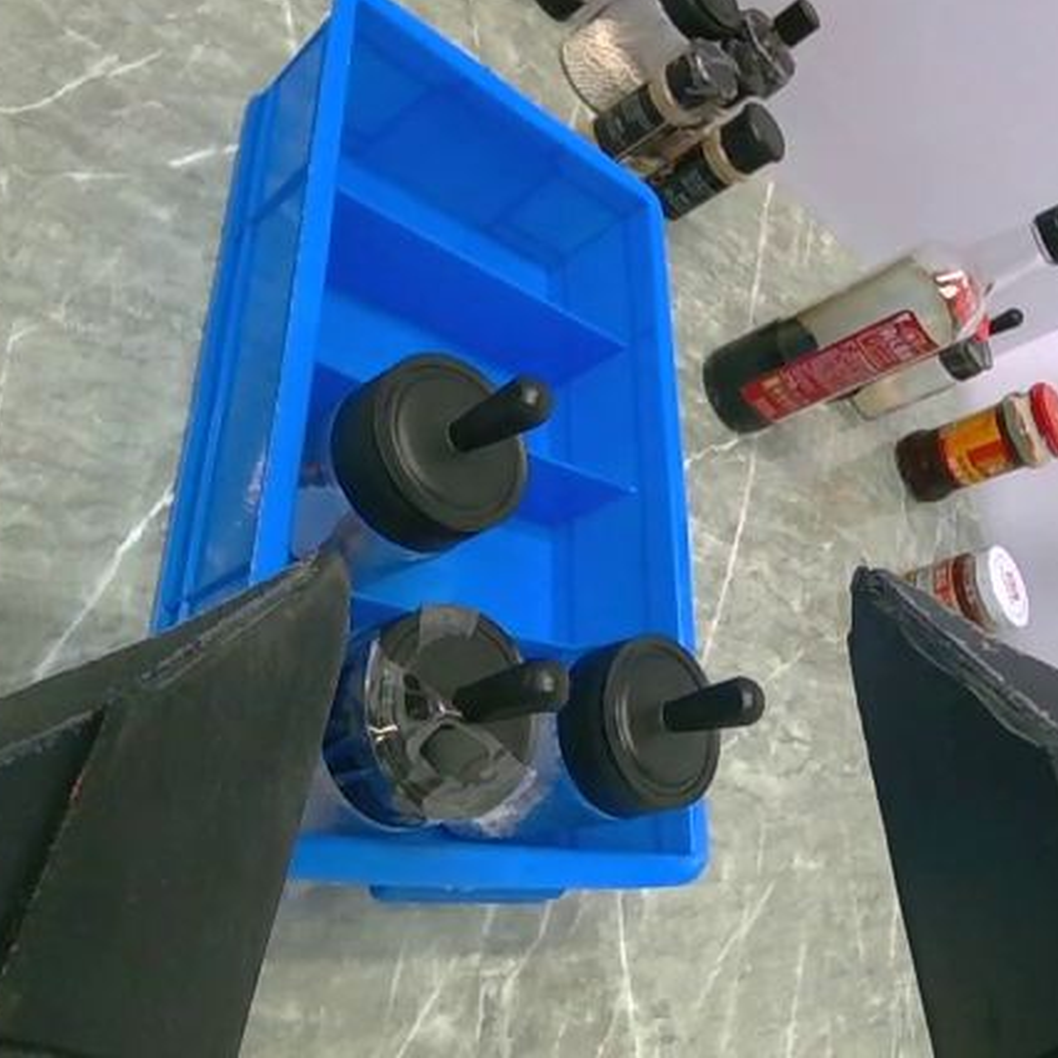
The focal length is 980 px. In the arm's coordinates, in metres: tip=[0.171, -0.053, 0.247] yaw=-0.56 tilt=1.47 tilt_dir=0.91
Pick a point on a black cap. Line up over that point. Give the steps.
Black cap: at (642, 723)
Going straight down, the gripper lands at: (13, 799)
Error right in the picture ≈ 0.151 m
Error up in the picture ≈ 0.037 m
Picture right, in the arm's axes = (cos(yaw), sin(yaw)) = (cos(-0.56), sin(-0.56)) = (0.847, -0.531)
Picture up, in the arm's axes = (-sin(yaw), cos(yaw)) = (0.531, 0.847)
Move = error right × picture right + error up × picture up = 0.151 × (0.847, -0.531) + 0.037 × (0.531, 0.847) = (0.148, -0.049) m
Goal = tip + move = (0.171, -0.053) + (0.148, -0.049) = (0.319, -0.102) m
Distance to move = √(0.148² + (-0.049)²) = 0.156 m
Lined up before moving (within 0.02 m)? 0.156 ≥ 0.02, so no
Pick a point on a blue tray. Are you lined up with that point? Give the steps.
Blue tray: at (386, 257)
Going straight down, the gripper lands at: (13, 799)
Error right in the picture ≈ 0.064 m
Error up in the picture ≈ 0.239 m
Picture right, in the arm's axes = (cos(yaw), sin(yaw)) = (cos(-0.56), sin(-0.56)) = (0.847, -0.531)
Picture up, in the arm's axes = (-sin(yaw), cos(yaw)) = (0.531, 0.847)
Move = error right × picture right + error up × picture up = 0.064 × (0.847, -0.531) + 0.239 × (0.531, 0.847) = (0.181, 0.168) m
Goal = tip + move = (0.171, -0.053) + (0.181, 0.168) = (0.352, 0.115) m
Distance to move = √(0.181² + 0.168²) = 0.247 m
Lined up (within 0.02 m)? 0.247 ≥ 0.02, so no
